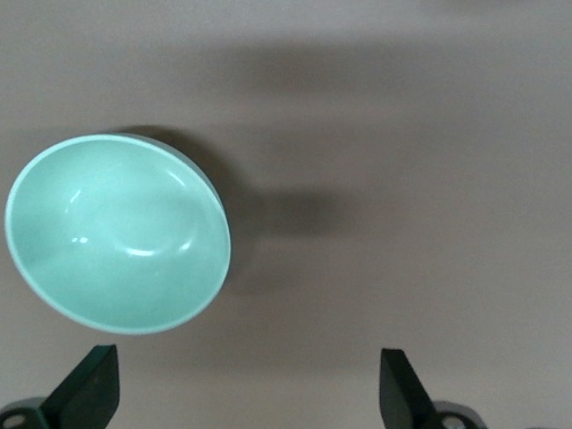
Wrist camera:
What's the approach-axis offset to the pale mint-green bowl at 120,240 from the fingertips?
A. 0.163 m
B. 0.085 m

A

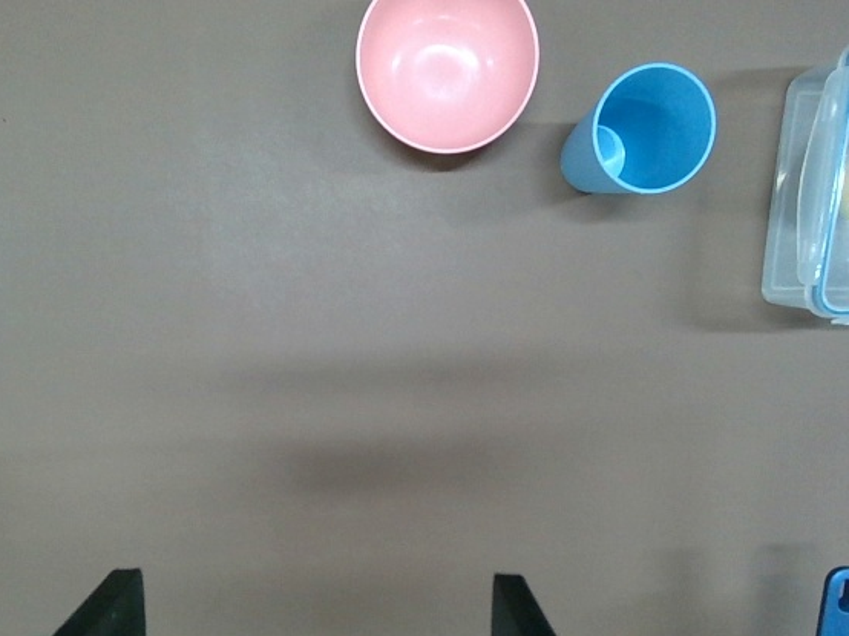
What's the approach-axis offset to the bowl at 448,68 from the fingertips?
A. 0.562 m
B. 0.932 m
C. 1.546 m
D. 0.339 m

D

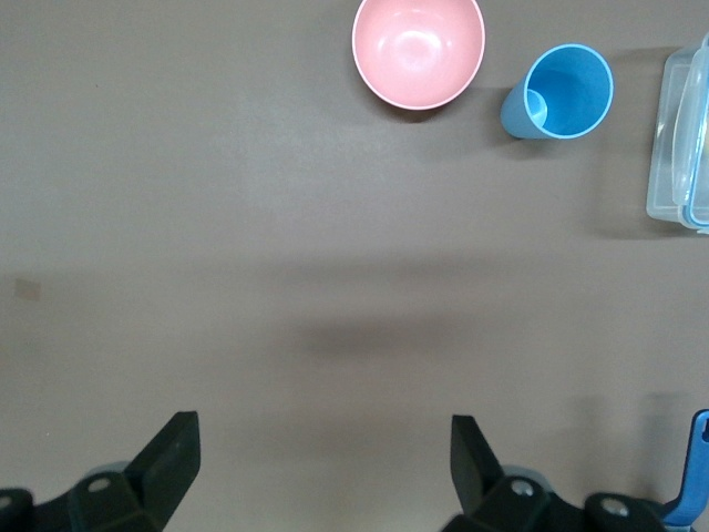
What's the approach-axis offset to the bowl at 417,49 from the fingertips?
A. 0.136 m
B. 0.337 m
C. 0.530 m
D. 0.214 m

B

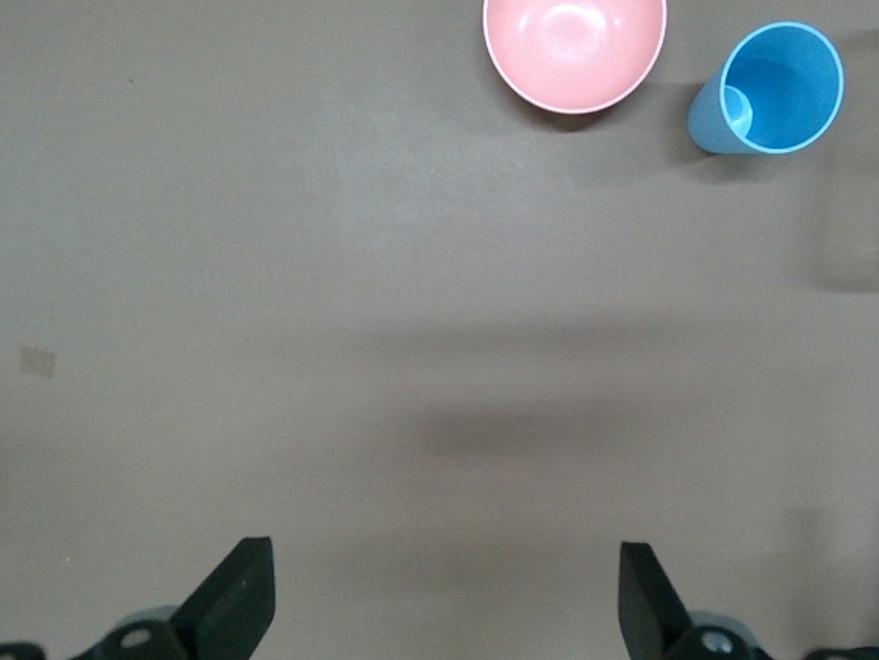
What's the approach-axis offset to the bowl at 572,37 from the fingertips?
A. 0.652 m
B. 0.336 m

B

